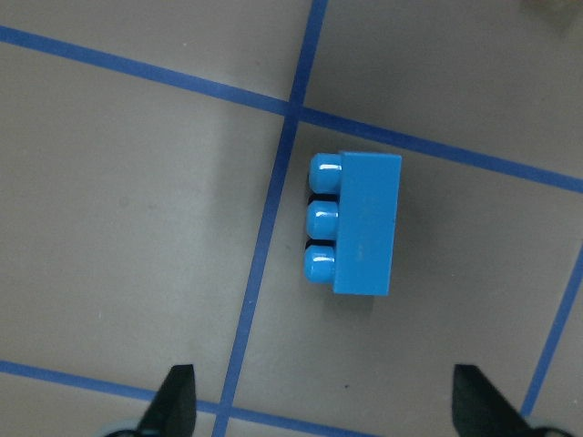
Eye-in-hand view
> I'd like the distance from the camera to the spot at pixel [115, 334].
12.5 in
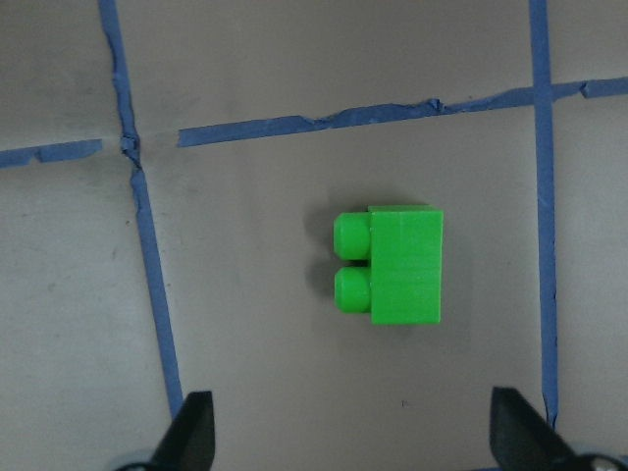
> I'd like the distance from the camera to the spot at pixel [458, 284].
11.0 in
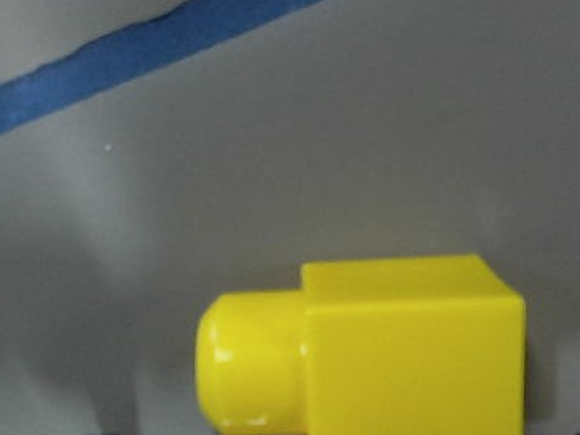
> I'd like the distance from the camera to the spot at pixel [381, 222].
6.2 in
